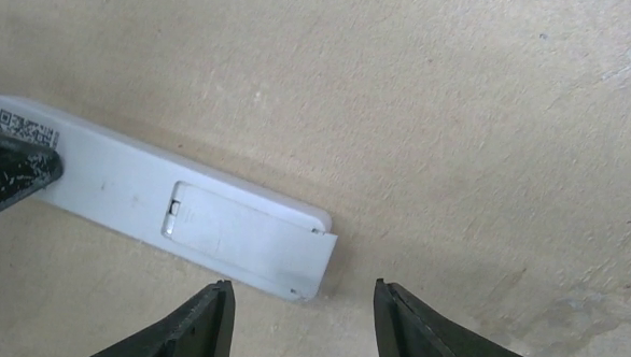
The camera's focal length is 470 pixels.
Prompt: the depth at the point at (x=569, y=139)?
Options: 117 millimeters | 49 millimeters | 76 millimeters | 181 millimeters
Response: 181 millimeters

Prompt: What's the distance to the point at (x=516, y=333) from the camera position?
Options: 328 millimeters | 189 millimeters | 570 millimeters
Response: 189 millimeters

Prompt: Estimate the distance from the camera to the point at (x=296, y=40).
Options: 107 millimeters | 341 millimeters | 191 millimeters | 60 millimeters
Response: 191 millimeters

Prompt: the depth at the point at (x=536, y=348)?
Options: 273 millimeters | 394 millimeters | 131 millimeters | 189 millimeters
Response: 189 millimeters

Prompt: So how far away from us is the point at (x=431, y=82) in this picture?
Options: 186 millimeters | 333 millimeters
Response: 186 millimeters

